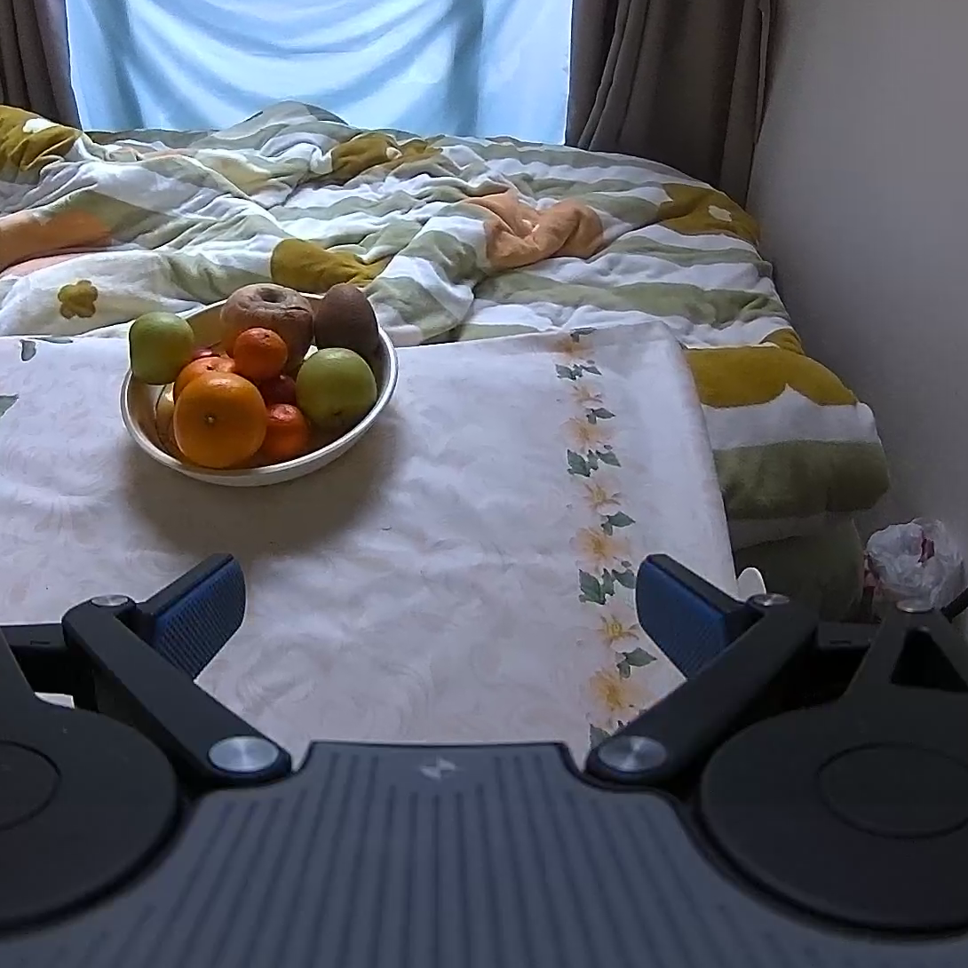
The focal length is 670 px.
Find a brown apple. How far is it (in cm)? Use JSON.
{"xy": [256, 306], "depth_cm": 44.5}
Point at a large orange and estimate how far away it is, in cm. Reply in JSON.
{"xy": [221, 415], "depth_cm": 36.7}
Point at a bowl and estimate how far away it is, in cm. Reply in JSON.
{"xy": [138, 399], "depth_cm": 43.6}
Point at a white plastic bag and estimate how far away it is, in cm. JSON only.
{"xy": [916, 563], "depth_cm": 64.4}
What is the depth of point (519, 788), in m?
0.053
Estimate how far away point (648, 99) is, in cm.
130.7
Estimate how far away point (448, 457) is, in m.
0.435
